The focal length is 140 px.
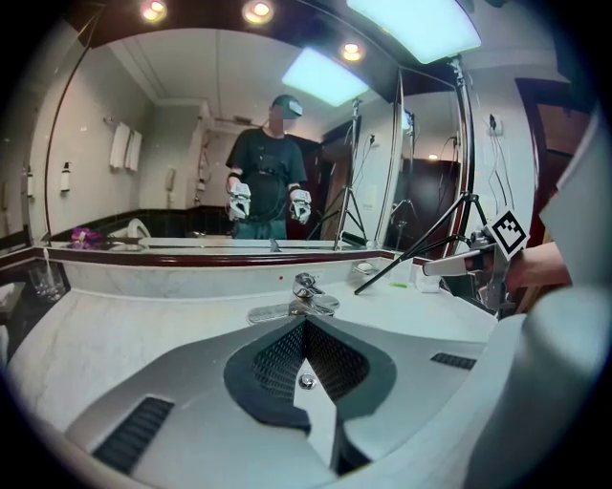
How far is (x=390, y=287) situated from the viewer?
0.562 m

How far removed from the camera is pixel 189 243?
68.5 cm

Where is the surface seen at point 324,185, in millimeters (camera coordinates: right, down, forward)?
(274, -738, 1788)

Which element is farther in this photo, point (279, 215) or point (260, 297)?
point (279, 215)

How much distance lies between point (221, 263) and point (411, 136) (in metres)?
1.223

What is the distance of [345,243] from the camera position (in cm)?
118.8

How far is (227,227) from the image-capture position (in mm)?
2007

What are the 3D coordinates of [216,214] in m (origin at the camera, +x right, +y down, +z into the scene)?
(-1.258, -0.406, 1.884)

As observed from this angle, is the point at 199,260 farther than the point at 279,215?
No

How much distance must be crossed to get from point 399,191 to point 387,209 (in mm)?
142

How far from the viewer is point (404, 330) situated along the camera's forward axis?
0.321 metres

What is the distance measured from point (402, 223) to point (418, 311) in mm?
593

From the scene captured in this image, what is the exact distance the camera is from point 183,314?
26.5cm

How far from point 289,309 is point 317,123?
6.702 ft

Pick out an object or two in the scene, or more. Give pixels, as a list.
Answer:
- drain (306, 381)

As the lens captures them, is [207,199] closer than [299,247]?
No

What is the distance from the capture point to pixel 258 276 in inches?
15.34

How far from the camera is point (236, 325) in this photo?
0.940 feet
